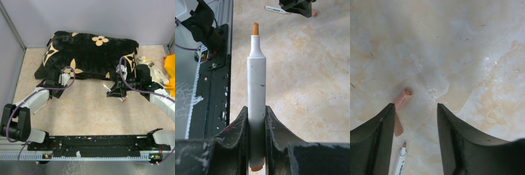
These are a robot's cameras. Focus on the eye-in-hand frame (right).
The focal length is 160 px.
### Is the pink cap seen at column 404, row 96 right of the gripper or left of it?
left

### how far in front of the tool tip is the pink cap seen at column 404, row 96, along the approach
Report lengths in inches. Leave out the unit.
1.2

